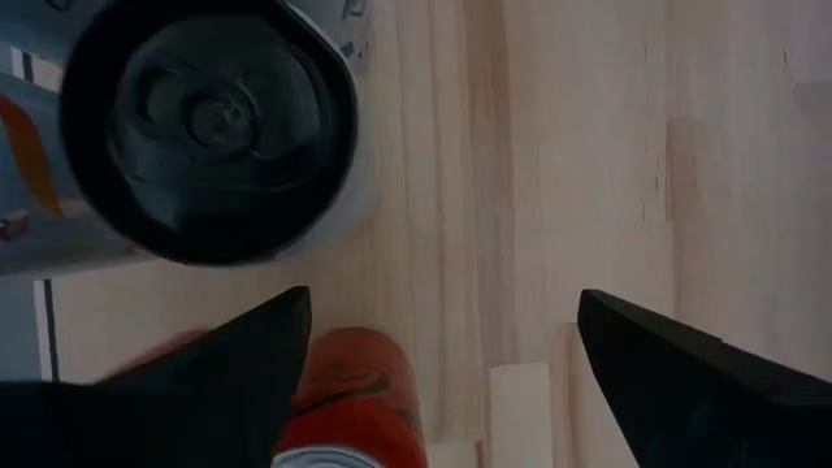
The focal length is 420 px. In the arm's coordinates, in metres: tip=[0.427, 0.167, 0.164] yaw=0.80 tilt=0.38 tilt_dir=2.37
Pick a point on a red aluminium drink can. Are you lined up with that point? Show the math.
Red aluminium drink can: at (354, 429)
Spot straight below the gripper: (434, 274)
Offset right in the image ≈ -0.030 m
Offset up in the image ≈ -0.036 m
Image right, in the arm's axes = (cos(yaw), sin(yaw)) = (cos(0.80), sin(0.80)) = (0.697, 0.717)
Image up, in the arm's axes = (-sin(yaw), cos(yaw)) = (-0.717, 0.697)
Move = offset right × image right + offset up × image up = -0.030 × (0.697, 0.717) + (-0.036) × (-0.717, 0.697) = (0.005, -0.047) m
Goal = tip + move = (0.427, 0.167) + (0.005, -0.047) = (0.432, 0.120) m
Length of the move = √(0.005² + (-0.047)²) = 0.047 m
Lined up (within 0.02 m)? 0.047 ≥ 0.02, so no
